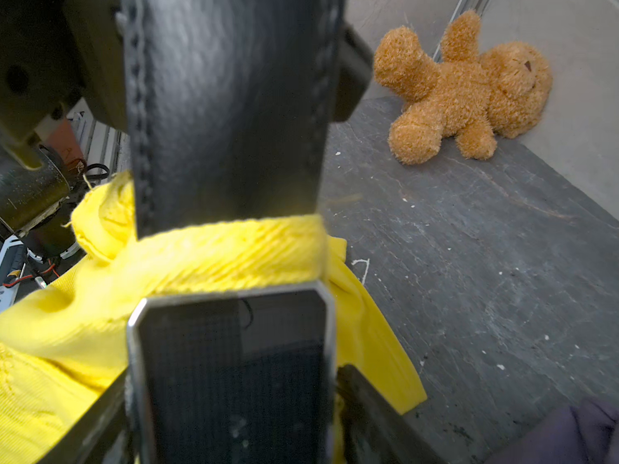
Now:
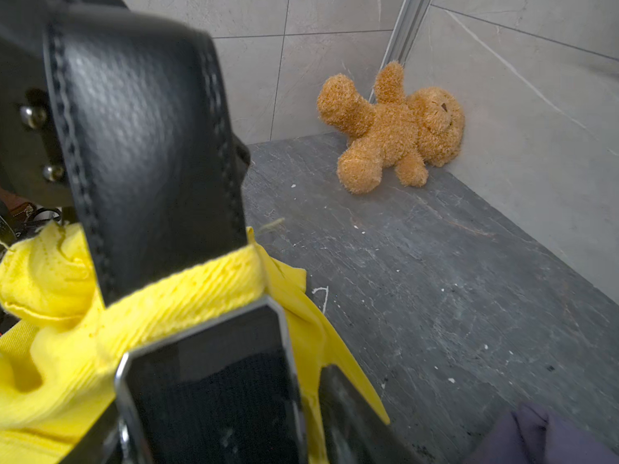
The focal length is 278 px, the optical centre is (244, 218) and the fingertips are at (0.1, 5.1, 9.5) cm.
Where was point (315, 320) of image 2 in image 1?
[354, 290]
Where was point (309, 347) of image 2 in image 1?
[346, 315]
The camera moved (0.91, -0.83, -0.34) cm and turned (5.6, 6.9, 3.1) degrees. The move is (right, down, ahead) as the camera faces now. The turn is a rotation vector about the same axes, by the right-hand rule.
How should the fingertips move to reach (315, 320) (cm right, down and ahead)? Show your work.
Same point in image 1: (354, 290)
Lens distortion: small
With the camera's turn undone = (354, 290) rotated by (-5.6, -6.9, -3.1) degrees = (324, 311)
Shift in x = 324 - 315 = 9 px, too small to triangulate
Depth ≈ 29.3 cm
Right of the camera ≈ 7.5 cm
Down from the camera ≈ 10.1 cm
From the fingertips = (right, down, depth) - fingertips = (7.5, 10.1, 29.3) - (0.1, 5.1, 9.5) = (7.4, 5.0, 19.8) cm
Between the fingers? no
